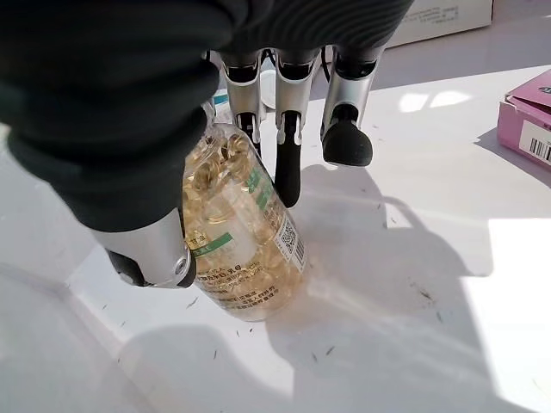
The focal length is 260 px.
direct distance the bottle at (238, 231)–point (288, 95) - 0.065 metres
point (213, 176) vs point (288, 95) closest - Point (213, 176)
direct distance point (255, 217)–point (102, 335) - 0.149 metres
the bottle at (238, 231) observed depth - 0.100 metres
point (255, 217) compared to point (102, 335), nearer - Point (255, 217)
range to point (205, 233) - 0.094 metres
